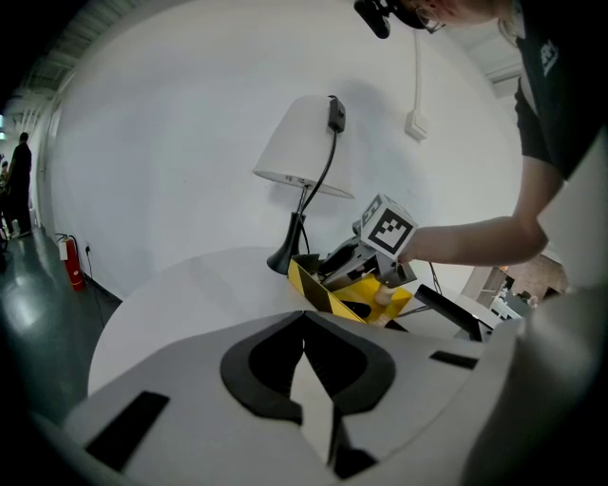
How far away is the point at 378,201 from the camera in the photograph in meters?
0.20

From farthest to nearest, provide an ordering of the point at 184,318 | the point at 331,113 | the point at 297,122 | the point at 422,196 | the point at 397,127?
the point at 422,196, the point at 397,127, the point at 297,122, the point at 331,113, the point at 184,318

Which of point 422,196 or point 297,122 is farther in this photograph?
point 422,196

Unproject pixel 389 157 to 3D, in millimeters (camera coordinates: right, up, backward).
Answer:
(315, 309, -428)

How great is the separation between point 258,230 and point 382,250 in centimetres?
38.9

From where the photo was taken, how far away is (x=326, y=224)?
0.49 metres

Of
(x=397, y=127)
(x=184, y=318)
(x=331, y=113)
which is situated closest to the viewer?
(x=184, y=318)

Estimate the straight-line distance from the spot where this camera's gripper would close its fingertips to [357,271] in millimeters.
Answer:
152

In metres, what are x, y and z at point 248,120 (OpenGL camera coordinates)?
(-0.171, 0.387, -0.356)

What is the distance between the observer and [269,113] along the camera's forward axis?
356 millimetres

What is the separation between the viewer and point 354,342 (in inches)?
2.39

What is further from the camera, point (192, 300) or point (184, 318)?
point (192, 300)

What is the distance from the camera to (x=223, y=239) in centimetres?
47.3

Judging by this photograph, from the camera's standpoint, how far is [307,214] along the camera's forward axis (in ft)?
1.56

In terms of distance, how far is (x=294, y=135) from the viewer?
0.643 ft

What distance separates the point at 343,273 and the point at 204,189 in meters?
0.49

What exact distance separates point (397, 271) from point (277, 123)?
1.685 feet

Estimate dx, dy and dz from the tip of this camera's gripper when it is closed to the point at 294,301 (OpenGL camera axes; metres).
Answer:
(-0.022, -0.051, -0.132)

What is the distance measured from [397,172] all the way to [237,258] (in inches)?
23.77

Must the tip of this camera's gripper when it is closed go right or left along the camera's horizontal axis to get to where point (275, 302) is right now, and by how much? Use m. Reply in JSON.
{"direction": "left", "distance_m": 0.055}

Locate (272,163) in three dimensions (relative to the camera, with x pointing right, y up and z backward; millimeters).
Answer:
(-48, 123, -206)

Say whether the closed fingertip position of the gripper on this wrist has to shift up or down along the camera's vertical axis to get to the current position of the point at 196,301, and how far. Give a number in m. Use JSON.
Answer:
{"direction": "down", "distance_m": 0.035}

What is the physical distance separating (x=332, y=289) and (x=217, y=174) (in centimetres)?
47.8

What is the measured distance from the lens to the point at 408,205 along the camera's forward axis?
49.3cm

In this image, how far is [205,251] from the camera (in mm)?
479

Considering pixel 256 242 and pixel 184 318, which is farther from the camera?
pixel 256 242

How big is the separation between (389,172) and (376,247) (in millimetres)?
414
